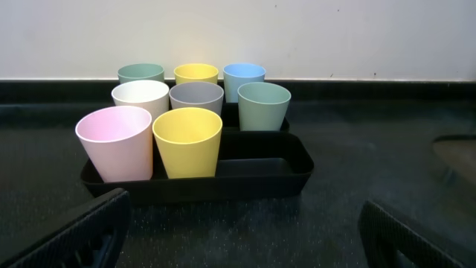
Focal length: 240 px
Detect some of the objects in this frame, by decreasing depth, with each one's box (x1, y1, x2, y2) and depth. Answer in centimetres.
1. blue cup: [223, 63, 266, 103]; 44.6 cm
2. green cup: [118, 63, 164, 83]; 43.5 cm
3. yellow cup: [174, 63, 219, 84]; 42.9 cm
4. black plastic tray: [221, 103, 290, 132]; 40.2 cm
5. gray cup: [169, 82, 224, 115]; 36.2 cm
6. white cup: [112, 80, 169, 121]; 35.1 cm
7. black plastic tray: [81, 132, 314, 205]; 33.7 cm
8. gray cup: [237, 82, 291, 131]; 31.7 cm
9. yellow cup: [152, 107, 222, 179]; 30.2 cm
10. pink cup: [76, 106, 152, 182]; 22.5 cm

